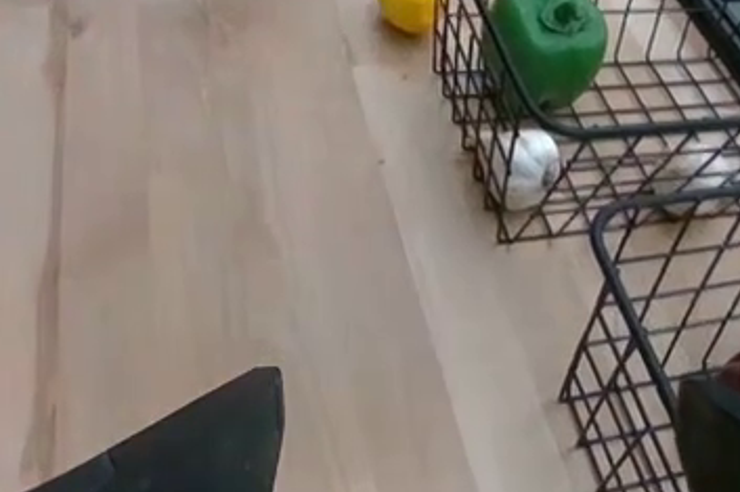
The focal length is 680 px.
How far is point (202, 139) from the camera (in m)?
0.42
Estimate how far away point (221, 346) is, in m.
0.35
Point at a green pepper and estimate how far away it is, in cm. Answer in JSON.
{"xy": [548, 19], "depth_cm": 42.0}
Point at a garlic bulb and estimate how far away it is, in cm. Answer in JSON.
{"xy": [541, 166], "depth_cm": 39.9}
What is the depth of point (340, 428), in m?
0.33
